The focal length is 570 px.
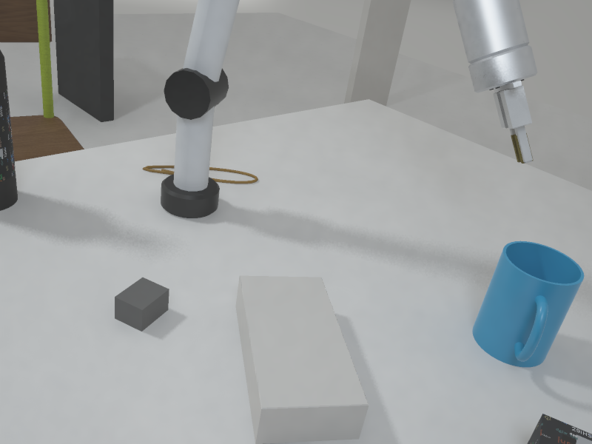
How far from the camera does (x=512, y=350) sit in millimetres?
607

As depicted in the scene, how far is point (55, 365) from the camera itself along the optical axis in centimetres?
51.9

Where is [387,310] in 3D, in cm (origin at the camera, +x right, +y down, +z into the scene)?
(10.7, 10.3, 66.8)

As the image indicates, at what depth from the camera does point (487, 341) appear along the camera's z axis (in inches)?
24.57

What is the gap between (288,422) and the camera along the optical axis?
1.543 feet

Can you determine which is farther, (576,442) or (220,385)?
(220,385)

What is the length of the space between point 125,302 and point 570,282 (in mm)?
464

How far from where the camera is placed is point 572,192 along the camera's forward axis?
1.079m

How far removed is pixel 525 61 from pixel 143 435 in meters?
0.537

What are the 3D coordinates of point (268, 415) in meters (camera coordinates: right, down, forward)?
(-0.022, 0.156, 0.461)

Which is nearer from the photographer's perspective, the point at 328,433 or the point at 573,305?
the point at 328,433

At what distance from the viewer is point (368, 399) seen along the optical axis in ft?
1.774

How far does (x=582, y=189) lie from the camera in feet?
3.623

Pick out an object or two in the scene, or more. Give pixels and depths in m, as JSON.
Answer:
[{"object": "block", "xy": [141, 303], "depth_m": 0.569}, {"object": "box", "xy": [297, 362], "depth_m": 0.507}, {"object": "mug", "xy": [526, 301], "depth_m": 0.579}]

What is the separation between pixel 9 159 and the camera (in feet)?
2.349

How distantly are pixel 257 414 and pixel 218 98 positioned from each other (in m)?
0.414

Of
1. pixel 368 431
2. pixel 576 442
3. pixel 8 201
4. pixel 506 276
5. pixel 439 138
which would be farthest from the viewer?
pixel 439 138

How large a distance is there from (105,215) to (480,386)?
504mm
